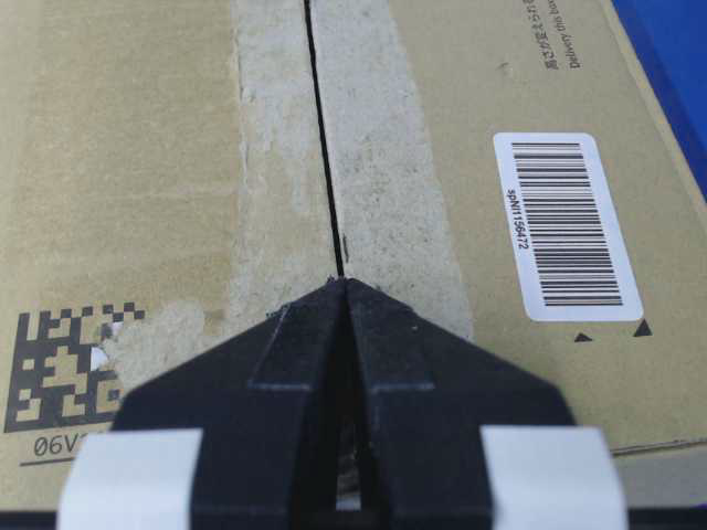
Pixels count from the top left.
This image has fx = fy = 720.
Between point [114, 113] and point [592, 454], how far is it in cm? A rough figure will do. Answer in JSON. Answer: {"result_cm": 16}
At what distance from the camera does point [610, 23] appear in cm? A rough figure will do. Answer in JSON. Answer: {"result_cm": 22}
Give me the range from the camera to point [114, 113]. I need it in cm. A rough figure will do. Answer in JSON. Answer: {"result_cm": 20}
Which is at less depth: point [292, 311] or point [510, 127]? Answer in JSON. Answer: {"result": "point [292, 311]"}
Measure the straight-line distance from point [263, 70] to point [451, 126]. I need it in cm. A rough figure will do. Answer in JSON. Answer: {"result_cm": 6}
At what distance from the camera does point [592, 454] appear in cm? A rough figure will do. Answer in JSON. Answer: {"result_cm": 8}
